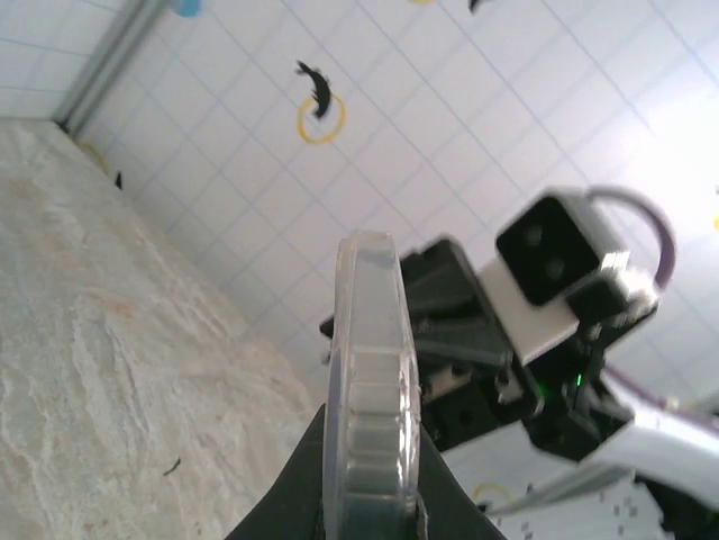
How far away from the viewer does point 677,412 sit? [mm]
Roughly 370mm.
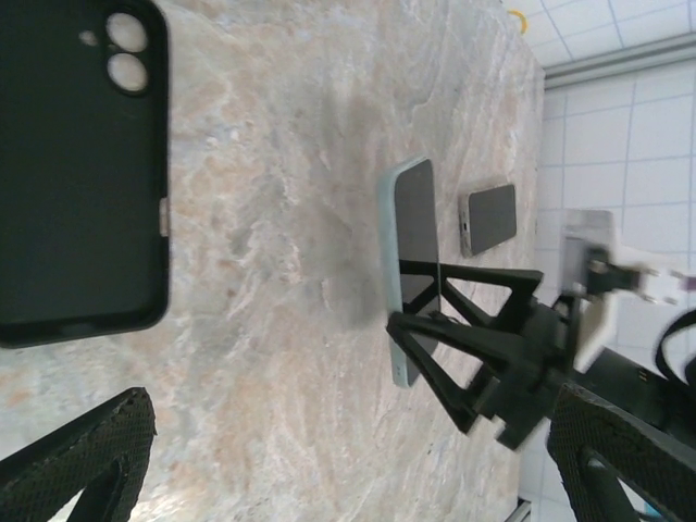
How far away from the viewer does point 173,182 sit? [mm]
Roughly 212mm.
